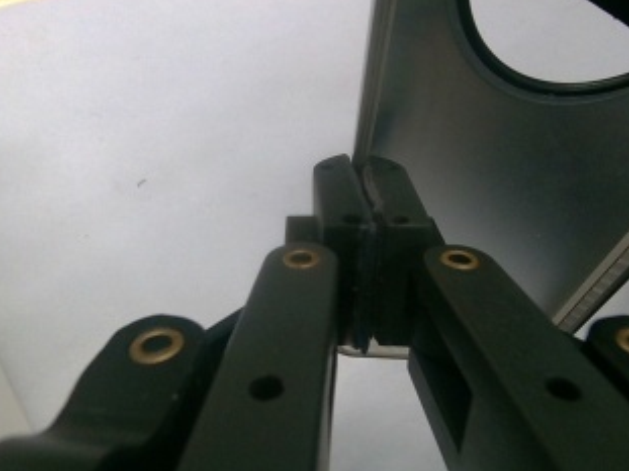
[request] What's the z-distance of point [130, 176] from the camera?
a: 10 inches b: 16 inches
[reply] a: 10 inches
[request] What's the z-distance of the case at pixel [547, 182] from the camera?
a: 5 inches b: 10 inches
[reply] a: 5 inches
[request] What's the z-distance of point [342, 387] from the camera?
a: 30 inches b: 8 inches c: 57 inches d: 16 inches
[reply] b: 8 inches
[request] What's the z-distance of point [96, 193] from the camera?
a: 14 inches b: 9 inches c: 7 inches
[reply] b: 9 inches
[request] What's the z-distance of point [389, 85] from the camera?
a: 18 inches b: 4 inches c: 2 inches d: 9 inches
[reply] b: 4 inches
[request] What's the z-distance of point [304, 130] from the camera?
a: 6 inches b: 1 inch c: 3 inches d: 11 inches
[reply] d: 11 inches
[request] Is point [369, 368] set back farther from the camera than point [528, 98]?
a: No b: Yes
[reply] b: Yes
